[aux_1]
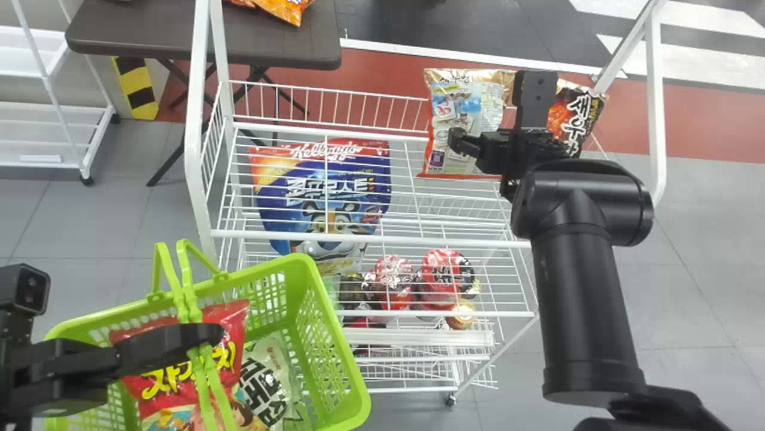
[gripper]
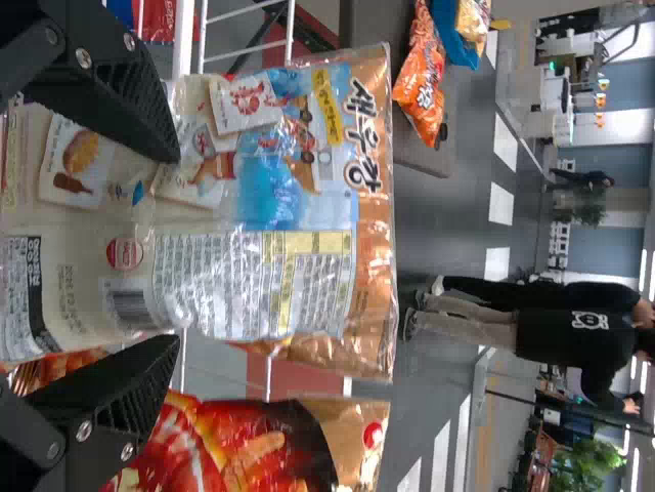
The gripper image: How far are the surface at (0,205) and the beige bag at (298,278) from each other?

5.5 inches.

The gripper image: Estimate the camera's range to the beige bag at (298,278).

7.0 inches.

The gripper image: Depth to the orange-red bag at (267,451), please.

7.7 inches.

